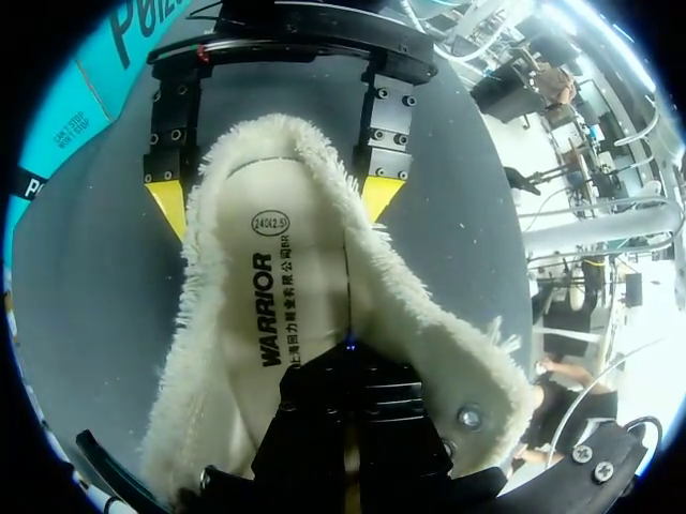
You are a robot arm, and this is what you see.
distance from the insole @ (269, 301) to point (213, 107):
5.4 in
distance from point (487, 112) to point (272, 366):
89.1 in
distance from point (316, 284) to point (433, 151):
5.8 in
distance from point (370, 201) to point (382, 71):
2.5 in
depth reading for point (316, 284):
4.1 in
